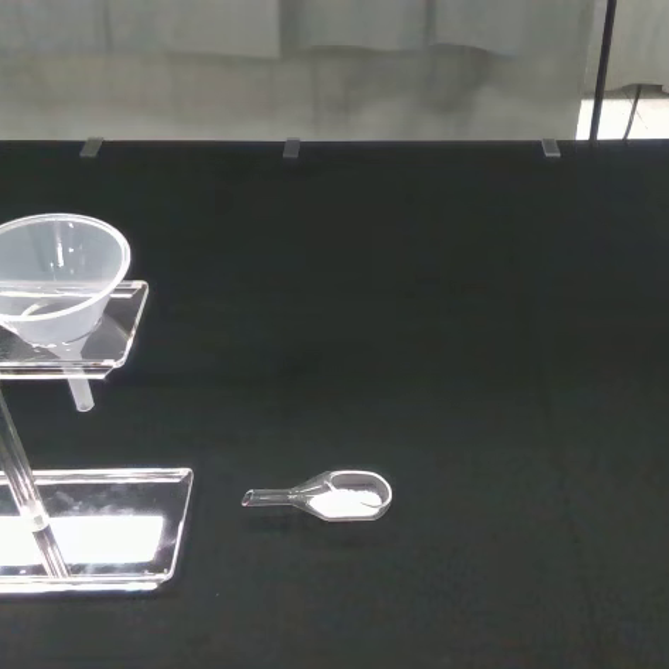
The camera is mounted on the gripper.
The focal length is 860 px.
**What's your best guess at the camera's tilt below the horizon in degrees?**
40 deg

